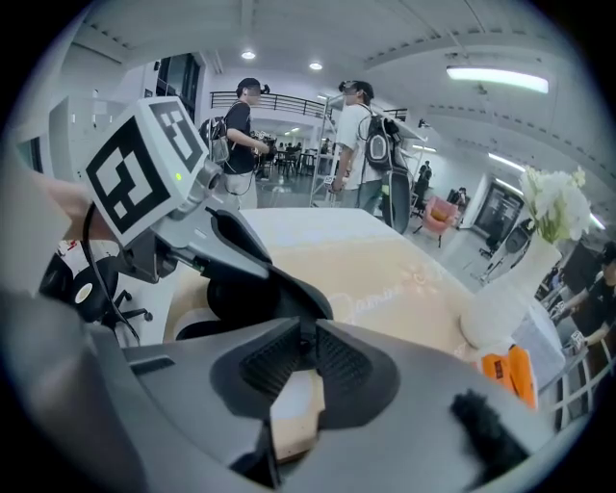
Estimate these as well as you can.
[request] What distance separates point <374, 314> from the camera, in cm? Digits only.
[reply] 19.6
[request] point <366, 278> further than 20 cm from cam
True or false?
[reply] True.
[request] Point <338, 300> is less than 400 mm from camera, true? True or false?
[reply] True.
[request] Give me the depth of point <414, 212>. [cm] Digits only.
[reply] 350.1
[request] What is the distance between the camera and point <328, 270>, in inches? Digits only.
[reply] 10.4
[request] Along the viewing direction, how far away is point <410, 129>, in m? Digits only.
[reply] 1.805
